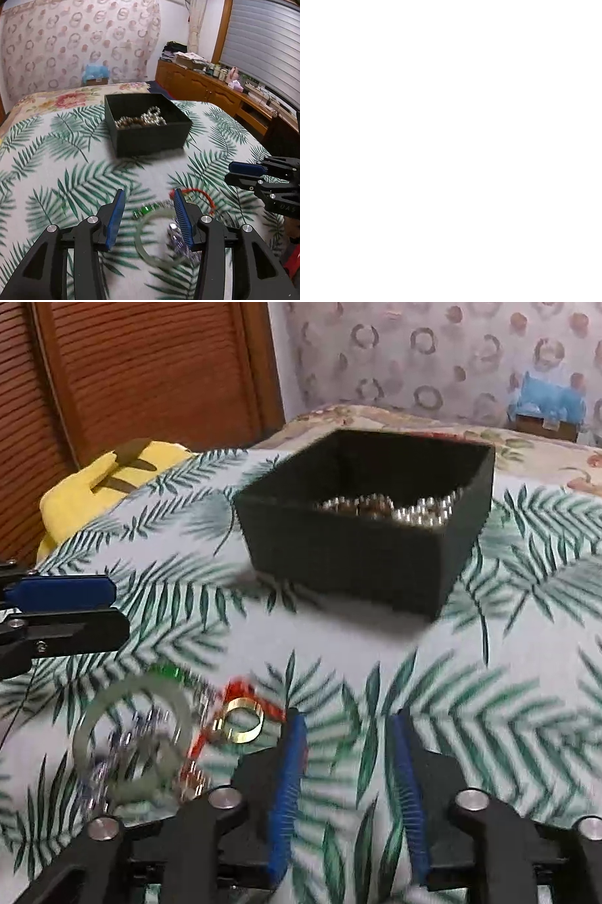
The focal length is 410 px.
Determine the distance from the black open box at x=364, y=546 to the point at x=130, y=737. In cm, please. Roughly is fine. Tell me briefly.
Just about 15 cm.

How far does the yellow plush toy at x=107, y=475 sit from the point at x=299, y=820, in cm? Roughly is fine. Tell me briefly.
Roughly 76 cm in a straight line.

What's farther from the viewpoint: the black open box at x=364, y=546 or the point at x=299, y=820? Tell me briefly.
The black open box at x=364, y=546 is farther.

Compared with the point at x=534, y=843, is the yellow plush toy at x=107, y=475 farther from the camera?
Yes

Need the farther of the point at x=384, y=580 and the point at x=317, y=308 from the camera. Tell me briefly.
That would be the point at x=317, y=308.

State how much farther from the camera the point at x=264, y=434 is than the point at x=130, y=737. In cm, please. Roughly is fine. Tell me briefly.
By about 123 cm.

How far is the point at x=317, y=308 to the point at x=384, y=580, in cm? Roughly is fine. Tell me briefly.
Straight line: 226 cm.

